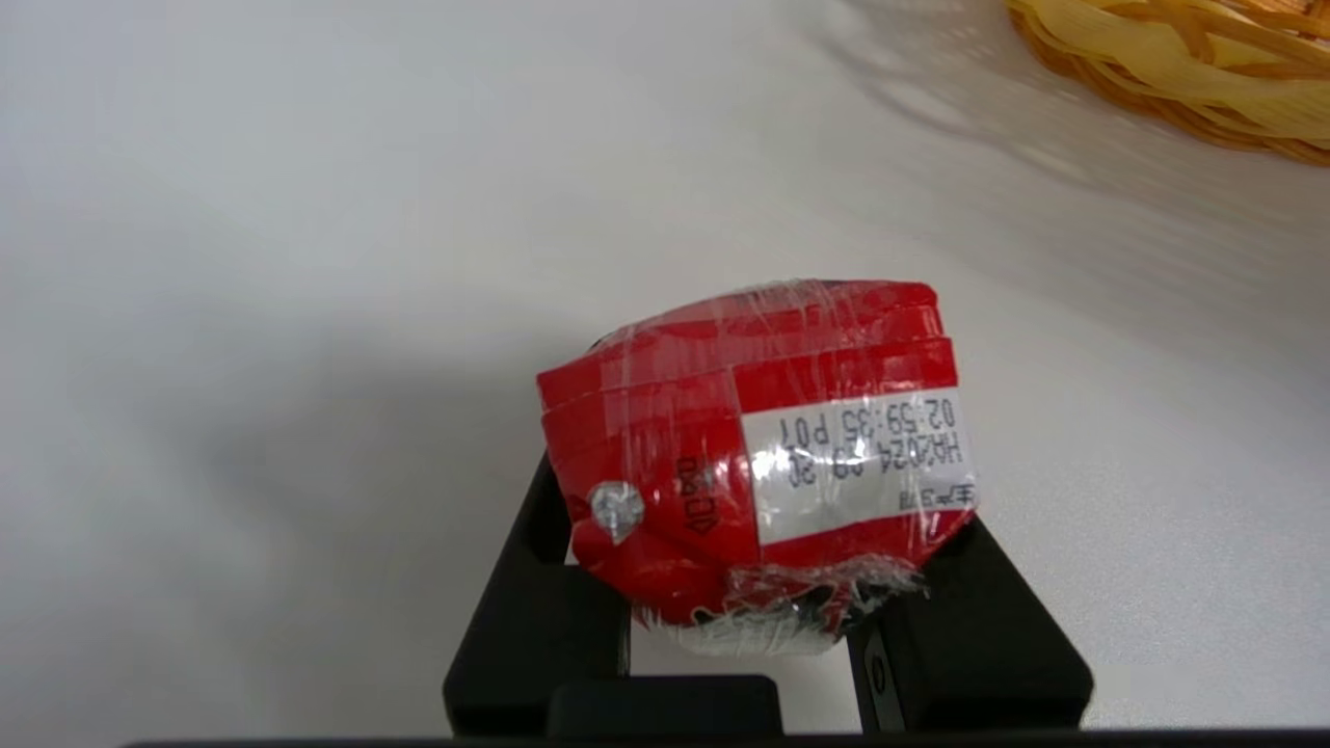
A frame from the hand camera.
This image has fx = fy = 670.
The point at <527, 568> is 7.4 cm above the table.
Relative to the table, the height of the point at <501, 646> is 8.1 cm.
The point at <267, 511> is 0.0 cm above the table.
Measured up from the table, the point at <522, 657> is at 8.1 cm.
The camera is 15.5 cm above the table.
